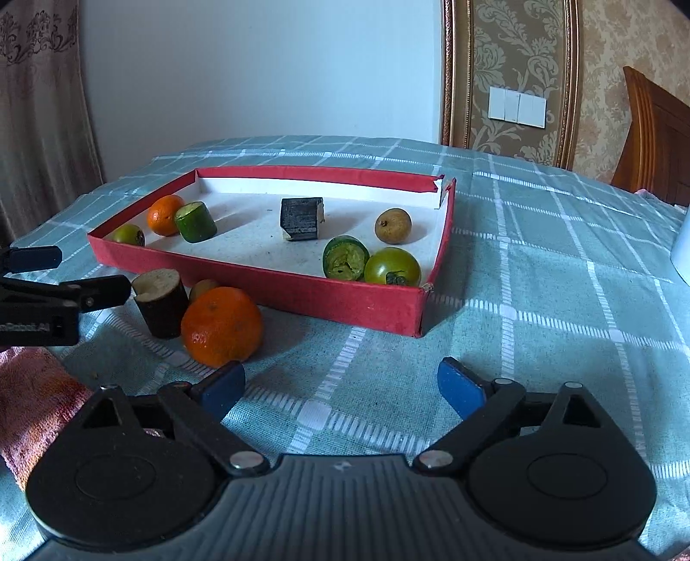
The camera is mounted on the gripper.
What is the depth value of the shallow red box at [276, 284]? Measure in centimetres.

It's roughly 18.4cm from the lens.

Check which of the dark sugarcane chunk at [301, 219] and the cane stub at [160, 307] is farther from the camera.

It's the dark sugarcane chunk.

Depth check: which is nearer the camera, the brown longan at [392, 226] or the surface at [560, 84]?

The brown longan at [392, 226] is nearer.

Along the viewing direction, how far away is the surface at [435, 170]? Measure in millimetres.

Its depth is about 438mm.

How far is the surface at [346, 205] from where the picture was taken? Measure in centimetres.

Its depth is about 32.3cm.

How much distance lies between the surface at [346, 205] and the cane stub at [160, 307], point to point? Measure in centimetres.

21.3cm or so.

